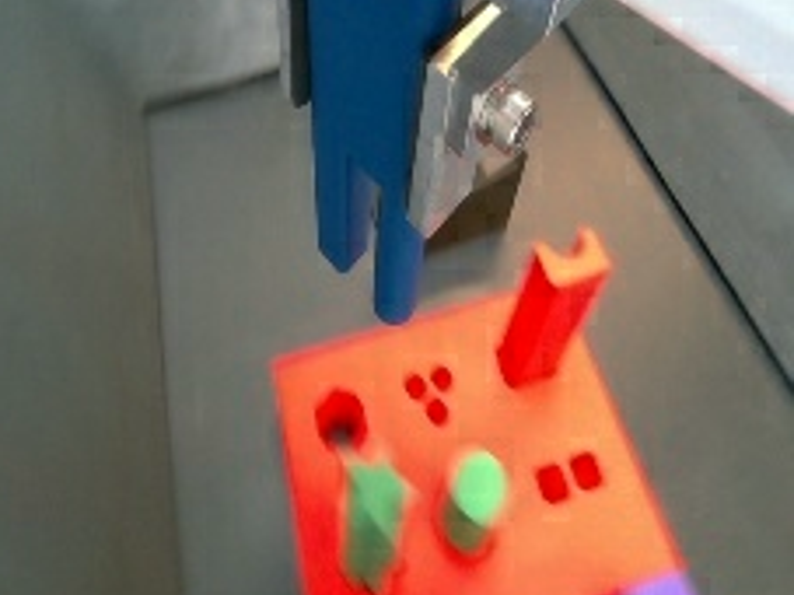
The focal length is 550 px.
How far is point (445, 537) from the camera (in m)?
0.346
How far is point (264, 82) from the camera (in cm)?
62.0
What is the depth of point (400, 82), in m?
0.124
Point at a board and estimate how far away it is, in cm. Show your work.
Location: (652, 512)
Edges: (297, 568), (638, 465)
Apparent size = √((638 − 297)² + (568 − 465)²) = 356 px
Real size ≈ 23.4 cm
Distance from the camera = focal length × real size ÷ apparent size = 550 × 23.4 ÷ 356 = 36.2 cm
